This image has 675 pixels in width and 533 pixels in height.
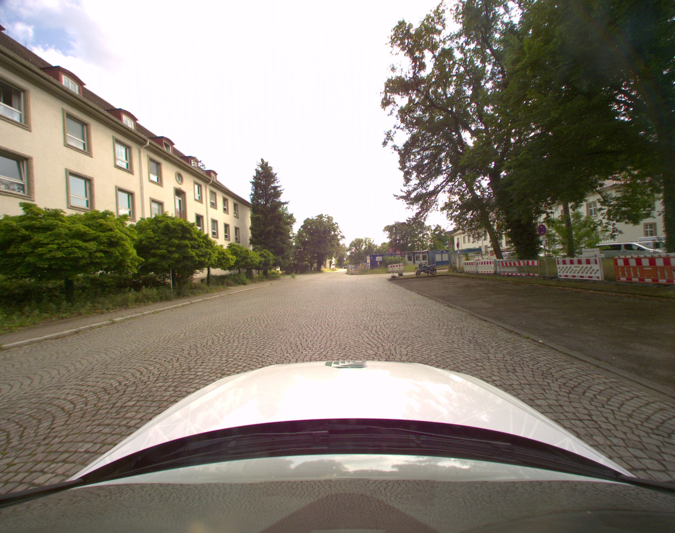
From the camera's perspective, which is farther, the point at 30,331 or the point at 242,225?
the point at 242,225

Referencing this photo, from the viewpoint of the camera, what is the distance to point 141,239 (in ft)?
45.6

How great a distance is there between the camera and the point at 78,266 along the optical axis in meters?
10.1

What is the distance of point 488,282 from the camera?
14726 mm

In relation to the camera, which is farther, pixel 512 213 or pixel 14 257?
pixel 512 213

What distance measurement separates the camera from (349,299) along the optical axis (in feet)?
36.5

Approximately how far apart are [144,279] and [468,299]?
795 inches

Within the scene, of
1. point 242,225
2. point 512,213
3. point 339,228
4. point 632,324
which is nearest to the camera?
point 632,324

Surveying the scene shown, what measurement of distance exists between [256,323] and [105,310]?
8.68 metres

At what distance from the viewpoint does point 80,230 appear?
9.75 m

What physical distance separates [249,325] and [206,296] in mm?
12009

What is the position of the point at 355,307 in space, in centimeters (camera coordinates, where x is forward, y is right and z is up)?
(899, 48, -149)

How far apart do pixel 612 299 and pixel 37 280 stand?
69.6 ft

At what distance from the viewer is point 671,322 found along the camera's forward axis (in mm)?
5095

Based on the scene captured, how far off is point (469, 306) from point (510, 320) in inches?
86.0

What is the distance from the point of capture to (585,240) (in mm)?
24587

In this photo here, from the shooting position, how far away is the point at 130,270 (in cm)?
1196

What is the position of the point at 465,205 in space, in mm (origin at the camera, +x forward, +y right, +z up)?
(20233, 9904, 4710)

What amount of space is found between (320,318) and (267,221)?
33.0m

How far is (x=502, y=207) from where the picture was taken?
17.6 meters

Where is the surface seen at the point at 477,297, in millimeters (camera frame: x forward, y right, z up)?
(9957, 5344, -1266)

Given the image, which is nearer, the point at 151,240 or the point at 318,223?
the point at 151,240

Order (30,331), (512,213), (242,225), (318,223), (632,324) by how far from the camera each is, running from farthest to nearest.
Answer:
(318,223), (242,225), (512,213), (30,331), (632,324)
